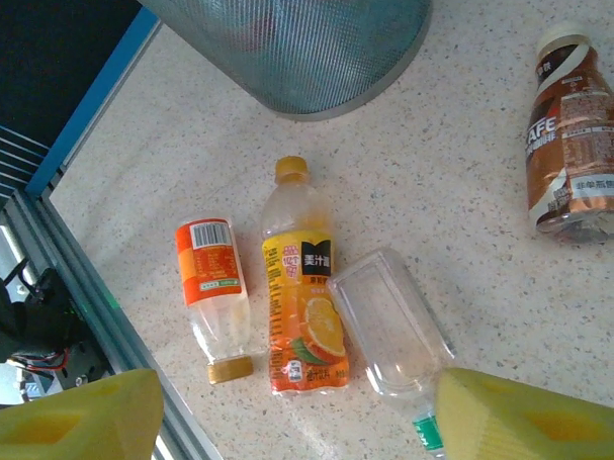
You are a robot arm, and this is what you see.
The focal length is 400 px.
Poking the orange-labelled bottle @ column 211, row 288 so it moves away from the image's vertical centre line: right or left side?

Right

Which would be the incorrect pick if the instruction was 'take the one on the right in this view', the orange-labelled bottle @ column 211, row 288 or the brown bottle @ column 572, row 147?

The orange-labelled bottle

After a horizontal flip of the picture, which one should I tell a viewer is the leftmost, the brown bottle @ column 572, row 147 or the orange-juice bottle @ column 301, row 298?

The brown bottle

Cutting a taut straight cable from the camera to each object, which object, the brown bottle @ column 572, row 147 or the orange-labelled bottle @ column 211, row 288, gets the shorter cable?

The brown bottle

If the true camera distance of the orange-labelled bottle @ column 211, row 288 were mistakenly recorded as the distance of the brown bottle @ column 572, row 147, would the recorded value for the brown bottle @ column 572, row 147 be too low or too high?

Too high

